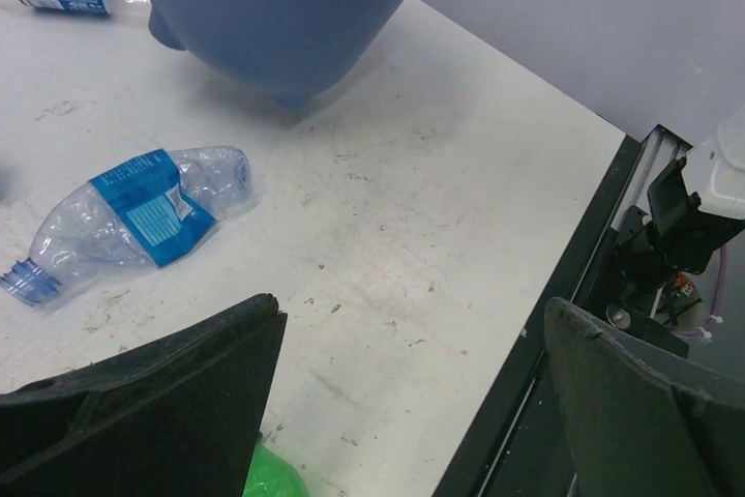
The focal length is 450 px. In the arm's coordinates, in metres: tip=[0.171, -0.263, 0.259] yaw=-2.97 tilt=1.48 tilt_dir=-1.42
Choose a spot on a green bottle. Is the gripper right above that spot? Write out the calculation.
Green bottle: pixel (274, 470)
Where the gripper would land: (327, 445)
Offset right in the image ≈ -0.036 m
Offset up in the image ≈ -0.025 m
Image right, in the arm's axes = (cos(yaw), sin(yaw)) = (cos(-2.97), sin(-2.97)) = (-0.985, -0.171)
Image up, in the arm's axes = (-sin(yaw), cos(yaw)) = (0.171, -0.985)
Move = offset right × image right + offset up × image up = -0.036 × (-0.985, -0.171) + (-0.025) × (0.171, -0.985) = (0.031, 0.031) m
Goal = tip + move = (0.171, -0.263) + (0.031, 0.031) = (0.202, -0.232) m
Length of the move = √(0.031² + 0.031²) = 0.044 m
Lined up (within 0.02 m)? 0.044 ≥ 0.02, so no
